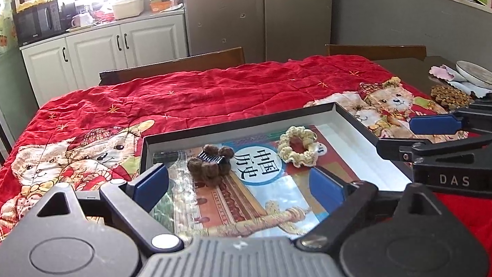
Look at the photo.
Edge to edge, how wide is the cream scrunchie at (308, 158) in cm?
Probably around 5 centimeters.
Of the cream scrunchie at (308, 158) and the red blanket at (82, 139), which has the smaller depth?
The cream scrunchie is closer to the camera.
